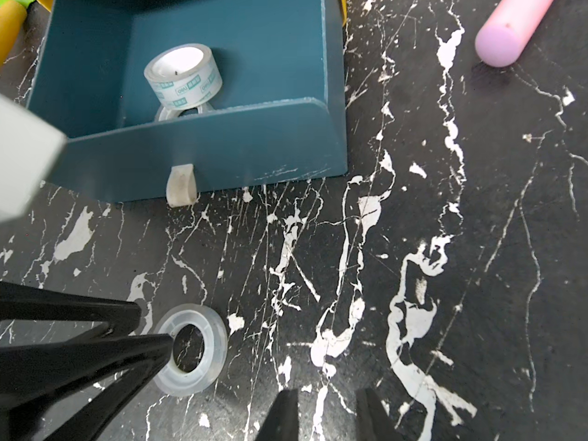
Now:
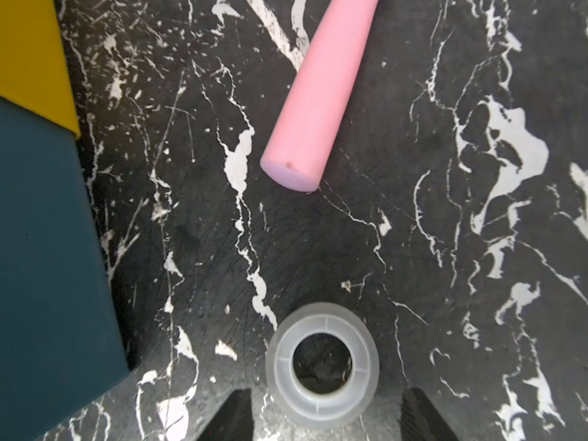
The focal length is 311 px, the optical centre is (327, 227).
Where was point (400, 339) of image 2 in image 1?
[573, 182]
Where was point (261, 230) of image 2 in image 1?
[460, 93]
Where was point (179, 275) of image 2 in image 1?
[391, 117]
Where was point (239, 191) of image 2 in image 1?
[446, 67]
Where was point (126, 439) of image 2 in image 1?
[331, 218]
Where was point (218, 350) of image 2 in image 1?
[412, 169]
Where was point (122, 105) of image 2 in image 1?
[370, 13]
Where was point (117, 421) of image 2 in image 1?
[327, 205]
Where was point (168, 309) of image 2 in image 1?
[379, 137]
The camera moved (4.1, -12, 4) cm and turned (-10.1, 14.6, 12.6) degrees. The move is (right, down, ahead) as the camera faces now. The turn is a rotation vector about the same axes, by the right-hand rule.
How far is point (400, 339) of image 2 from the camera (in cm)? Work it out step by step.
In image 1: (573, 182)
Lens distortion: small, but non-square pixels can throw off triangulation
Estimated depth ≈ 13.7 cm
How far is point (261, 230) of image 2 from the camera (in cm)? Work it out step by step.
In image 1: (460, 93)
Lens distortion: small, but non-square pixels can throw off triangulation
Estimated depth ≈ 14.2 cm
